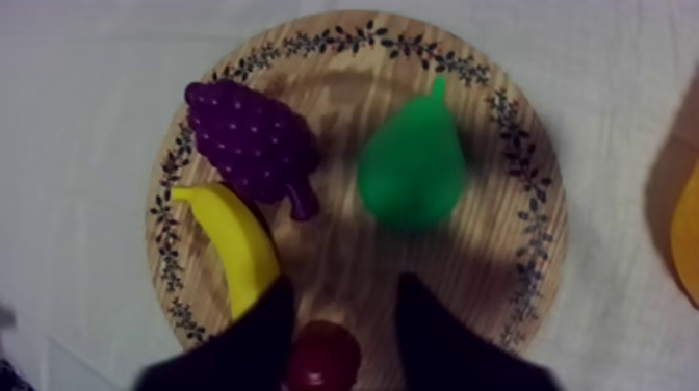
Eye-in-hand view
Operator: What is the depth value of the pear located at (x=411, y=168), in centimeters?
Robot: around 20.8 cm
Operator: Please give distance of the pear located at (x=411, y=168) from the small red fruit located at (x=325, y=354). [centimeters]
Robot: around 12.0 cm
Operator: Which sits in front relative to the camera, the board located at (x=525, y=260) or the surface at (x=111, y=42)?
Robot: the board located at (x=525, y=260)
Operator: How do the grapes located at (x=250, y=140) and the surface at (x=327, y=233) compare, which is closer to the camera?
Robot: the grapes located at (x=250, y=140)
